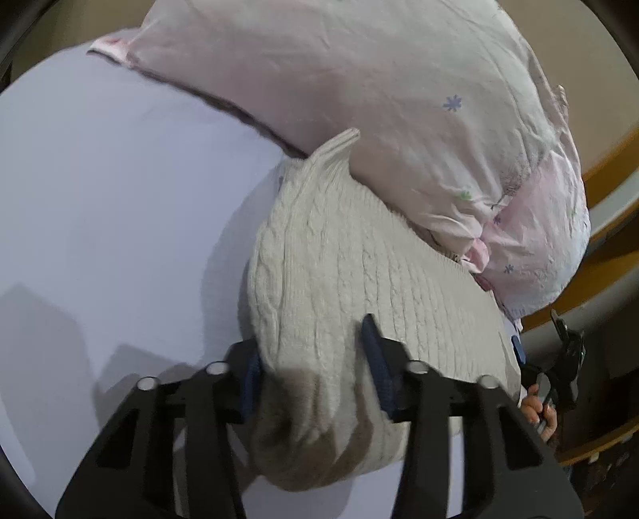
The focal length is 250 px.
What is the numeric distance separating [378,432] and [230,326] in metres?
0.092

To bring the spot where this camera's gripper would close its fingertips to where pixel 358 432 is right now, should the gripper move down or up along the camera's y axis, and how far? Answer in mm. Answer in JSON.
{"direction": "down", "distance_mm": 47}

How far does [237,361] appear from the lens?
82 mm

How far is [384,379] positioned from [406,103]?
19.2cm

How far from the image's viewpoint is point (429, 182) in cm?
21.4

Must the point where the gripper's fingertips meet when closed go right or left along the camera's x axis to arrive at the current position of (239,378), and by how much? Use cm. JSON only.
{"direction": "left", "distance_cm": 2.6}

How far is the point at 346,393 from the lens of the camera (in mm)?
103

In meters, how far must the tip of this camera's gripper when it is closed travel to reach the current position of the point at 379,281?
0.054

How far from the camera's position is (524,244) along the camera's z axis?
30.5cm

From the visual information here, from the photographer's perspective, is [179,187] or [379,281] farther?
[379,281]

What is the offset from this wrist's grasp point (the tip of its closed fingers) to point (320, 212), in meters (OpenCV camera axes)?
(0.002, -0.068, 0.022)

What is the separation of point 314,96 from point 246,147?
0.067 meters

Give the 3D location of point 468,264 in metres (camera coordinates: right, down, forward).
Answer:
(0.238, -0.002, 0.340)

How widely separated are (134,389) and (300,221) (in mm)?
114

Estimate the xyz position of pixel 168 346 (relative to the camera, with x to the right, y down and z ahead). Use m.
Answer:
(-0.061, 0.033, 0.084)

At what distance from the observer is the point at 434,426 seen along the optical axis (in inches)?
2.01

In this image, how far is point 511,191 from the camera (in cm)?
25.5

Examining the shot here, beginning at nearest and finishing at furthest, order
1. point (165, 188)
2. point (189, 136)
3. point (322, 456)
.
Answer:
1. point (322, 456)
2. point (165, 188)
3. point (189, 136)

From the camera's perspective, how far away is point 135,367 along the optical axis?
0.233ft

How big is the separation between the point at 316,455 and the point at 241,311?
0.075 meters

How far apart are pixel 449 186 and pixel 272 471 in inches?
10.63

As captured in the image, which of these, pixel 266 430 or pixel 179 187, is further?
pixel 179 187

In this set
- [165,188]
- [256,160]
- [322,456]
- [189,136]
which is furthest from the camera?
[256,160]

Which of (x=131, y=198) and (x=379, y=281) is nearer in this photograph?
(x=131, y=198)

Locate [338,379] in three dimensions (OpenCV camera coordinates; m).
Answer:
(0.009, 0.051, 0.103)

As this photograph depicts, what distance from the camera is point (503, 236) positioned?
1.056ft

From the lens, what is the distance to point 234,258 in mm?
122
